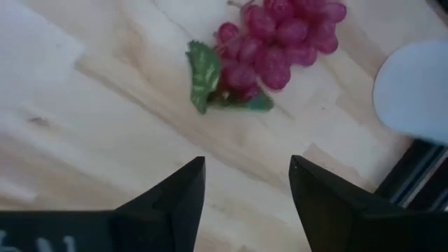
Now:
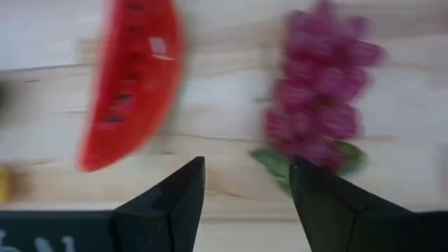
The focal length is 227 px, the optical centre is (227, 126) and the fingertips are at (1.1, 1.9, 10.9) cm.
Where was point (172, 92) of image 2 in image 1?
out of view
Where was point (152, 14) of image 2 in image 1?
out of view
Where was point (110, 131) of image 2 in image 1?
out of view
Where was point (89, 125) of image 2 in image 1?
out of view
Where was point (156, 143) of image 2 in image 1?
out of view
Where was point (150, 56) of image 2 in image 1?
out of view
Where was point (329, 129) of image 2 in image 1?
[266, 67]
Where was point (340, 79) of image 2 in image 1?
[300, 37]
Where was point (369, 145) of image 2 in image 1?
[276, 111]
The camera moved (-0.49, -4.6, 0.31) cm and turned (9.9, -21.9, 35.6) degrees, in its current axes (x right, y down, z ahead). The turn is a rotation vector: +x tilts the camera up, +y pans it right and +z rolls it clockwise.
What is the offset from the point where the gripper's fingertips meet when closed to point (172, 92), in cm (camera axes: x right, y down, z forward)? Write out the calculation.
In image 1: out of view, so can't triangulate
Depth ≈ 18.5 cm
Right of the camera = (x - centre x) · depth / focal length = (172 - 227) · 18.5 / 227 = -4.5 cm
Down from the camera = (y - centre y) · depth / focal length = (92 - 126) · 18.5 / 227 = -2.8 cm
From the fingertips = (right, down, depth) - fingertips = (-4.5, -2.8, 18.5) - (1.1, 1.9, 10.9) = (-5.6, -4.7, 7.6) cm
Would closing now pinch that exact spot? no
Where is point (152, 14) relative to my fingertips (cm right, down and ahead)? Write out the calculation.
In image 1: out of view, so can't triangulate
Depth ≈ 15.3 cm
Right of the camera ≈ -5.1 cm
Down from the camera ≈ -7.7 cm
From the fingertips = (right, down, depth) - fingertips = (-5.1, -7.7, 15.3) - (1.1, 1.9, 10.9) = (-6.2, -9.6, 4.4) cm
Would closing now pinch that exact spot? no
